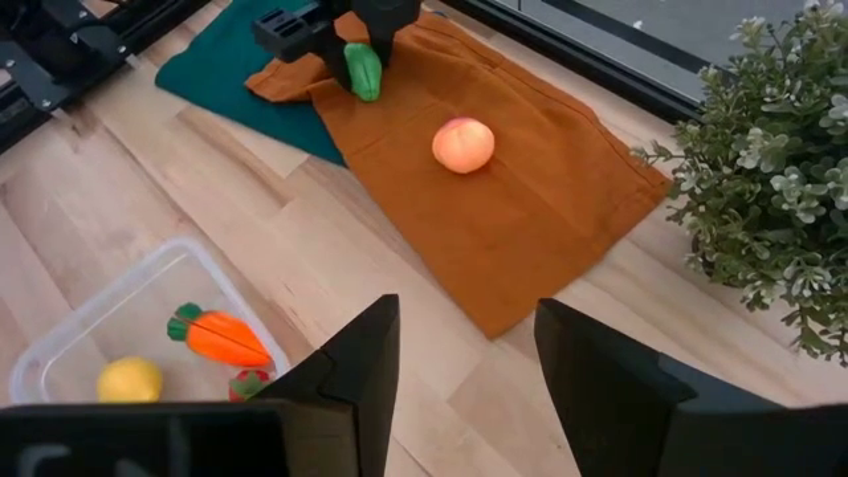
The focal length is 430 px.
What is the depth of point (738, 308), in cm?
34.6
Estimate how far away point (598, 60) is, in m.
0.45
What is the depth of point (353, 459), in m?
0.06
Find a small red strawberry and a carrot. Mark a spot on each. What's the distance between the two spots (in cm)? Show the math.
Small red strawberry: pixel (252, 379), depth ≈ 33.6 cm
Carrot: pixel (216, 335), depth ≈ 34.7 cm
Offset across the image ≈ 4.6 cm
Depth offset = 34.7 − 33.6 = 1.1 cm
Total distance = √(offset across the image² + depth offset²) = √(4.6² + 1.1²) = 4.7 cm
